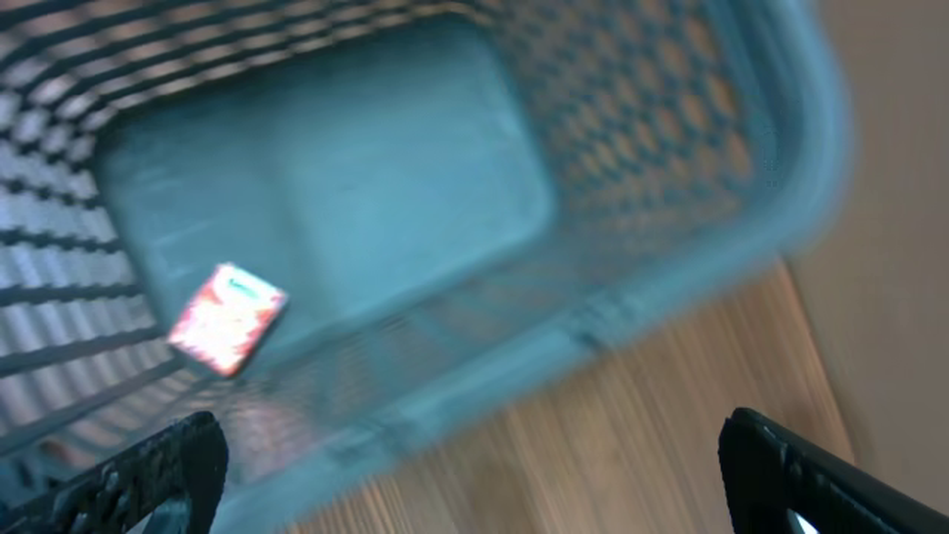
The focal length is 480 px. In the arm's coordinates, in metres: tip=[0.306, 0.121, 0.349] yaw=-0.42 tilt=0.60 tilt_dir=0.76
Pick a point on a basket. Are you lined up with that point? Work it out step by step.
Basket: at (498, 171)
Where the gripper would land if it went straight down: (386, 348)
Gap right in the image ≈ 0.106 m
Gap up in the image ≈ 0.156 m
Image right, in the arm's axes = (cos(yaw), sin(yaw)) = (cos(-0.42), sin(-0.42)) = (0.913, -0.408)
Image up, in the arm's axes = (-sin(yaw), cos(yaw)) = (0.408, 0.913)
Move = gap right × image right + gap up × image up = 0.106 × (0.913, -0.408) + 0.156 × (0.408, 0.913) = (0.160, 0.099) m
New position = tip + move = (0.306, 0.121) + (0.160, 0.099) = (0.466, 0.220) m
Length of the move = √(0.160² + 0.099²) = 0.188 m
Lined up (within 0.02 m)? 0.188 ≥ 0.02, so no
